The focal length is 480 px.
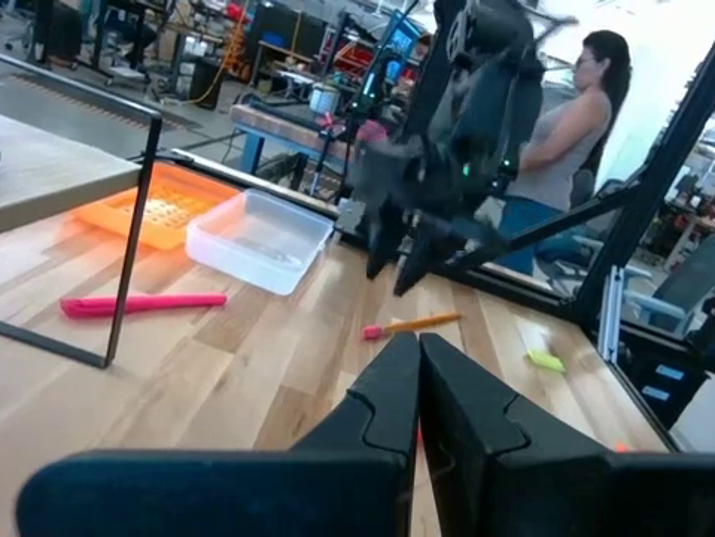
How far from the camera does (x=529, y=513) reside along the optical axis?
4.8 centimetres

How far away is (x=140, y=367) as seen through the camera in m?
0.360

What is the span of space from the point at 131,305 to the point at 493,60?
373 millimetres

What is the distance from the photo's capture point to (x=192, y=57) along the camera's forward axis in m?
4.351

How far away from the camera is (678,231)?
4036 millimetres

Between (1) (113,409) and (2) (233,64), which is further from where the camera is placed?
(2) (233,64)

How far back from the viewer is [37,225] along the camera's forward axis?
0.492m

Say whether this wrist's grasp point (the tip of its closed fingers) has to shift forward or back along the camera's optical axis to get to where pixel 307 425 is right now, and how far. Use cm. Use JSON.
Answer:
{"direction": "forward", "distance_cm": 25.2}

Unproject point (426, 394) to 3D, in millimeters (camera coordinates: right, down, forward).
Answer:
(13, 23, 86)

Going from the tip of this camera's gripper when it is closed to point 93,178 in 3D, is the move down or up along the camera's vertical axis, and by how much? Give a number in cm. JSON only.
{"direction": "up", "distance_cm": 6.6}

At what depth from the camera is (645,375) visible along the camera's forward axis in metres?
0.787

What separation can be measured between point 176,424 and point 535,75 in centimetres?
39.5

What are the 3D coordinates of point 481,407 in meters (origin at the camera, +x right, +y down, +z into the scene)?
(0.018, 0.020, 0.069)

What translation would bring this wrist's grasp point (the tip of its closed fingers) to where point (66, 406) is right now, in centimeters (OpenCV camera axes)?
(-19.7, 6.6, 19.9)

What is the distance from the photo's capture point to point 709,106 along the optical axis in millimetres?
648

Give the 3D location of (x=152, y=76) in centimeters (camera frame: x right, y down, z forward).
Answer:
(-185.3, -173.8, 447.0)

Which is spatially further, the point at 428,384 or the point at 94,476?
the point at 428,384

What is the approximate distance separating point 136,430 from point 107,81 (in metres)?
4.889

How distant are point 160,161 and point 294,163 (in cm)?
162.0

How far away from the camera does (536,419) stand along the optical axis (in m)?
0.065

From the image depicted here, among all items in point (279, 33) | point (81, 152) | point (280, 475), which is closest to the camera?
point (280, 475)

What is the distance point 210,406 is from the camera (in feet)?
1.139

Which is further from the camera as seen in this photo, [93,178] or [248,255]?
[248,255]

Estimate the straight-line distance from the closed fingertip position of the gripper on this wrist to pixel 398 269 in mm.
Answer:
625

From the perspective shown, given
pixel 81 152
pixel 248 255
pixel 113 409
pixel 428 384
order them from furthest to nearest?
1. pixel 248 255
2. pixel 113 409
3. pixel 81 152
4. pixel 428 384

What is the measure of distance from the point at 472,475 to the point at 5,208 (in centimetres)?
21.1

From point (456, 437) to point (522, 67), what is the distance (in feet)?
1.340
